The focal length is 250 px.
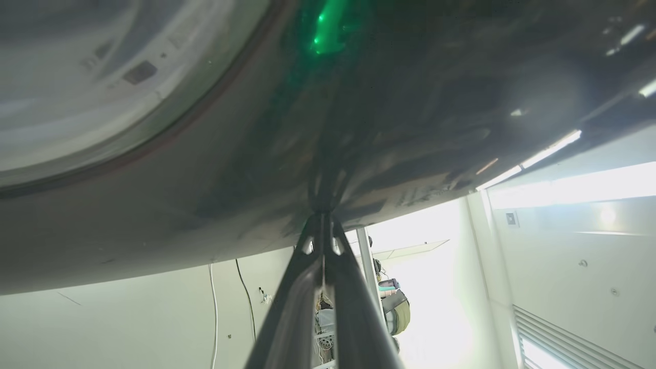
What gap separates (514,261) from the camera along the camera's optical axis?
309.3 cm

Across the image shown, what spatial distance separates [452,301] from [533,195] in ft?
5.508

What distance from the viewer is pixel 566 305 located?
8.184 ft

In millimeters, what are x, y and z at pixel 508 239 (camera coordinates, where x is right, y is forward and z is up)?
(2286, 3164, -514)

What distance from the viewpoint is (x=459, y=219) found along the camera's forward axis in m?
3.597

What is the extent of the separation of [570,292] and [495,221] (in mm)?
1123

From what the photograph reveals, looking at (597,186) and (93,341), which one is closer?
(93,341)

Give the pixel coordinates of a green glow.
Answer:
(320,31)

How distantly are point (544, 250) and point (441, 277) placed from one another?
121.0 centimetres

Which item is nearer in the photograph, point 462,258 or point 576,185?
point 576,185

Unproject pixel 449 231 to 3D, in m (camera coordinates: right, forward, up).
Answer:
(1.696, 3.530, -0.461)

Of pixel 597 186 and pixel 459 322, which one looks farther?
pixel 459 322

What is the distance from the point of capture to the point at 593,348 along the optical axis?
2.256 meters

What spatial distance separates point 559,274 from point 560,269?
0.056 m

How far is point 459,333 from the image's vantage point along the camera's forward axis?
328.3 cm

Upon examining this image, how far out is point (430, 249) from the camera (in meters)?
3.437

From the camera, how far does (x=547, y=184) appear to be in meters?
2.580

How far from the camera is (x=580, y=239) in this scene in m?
2.308
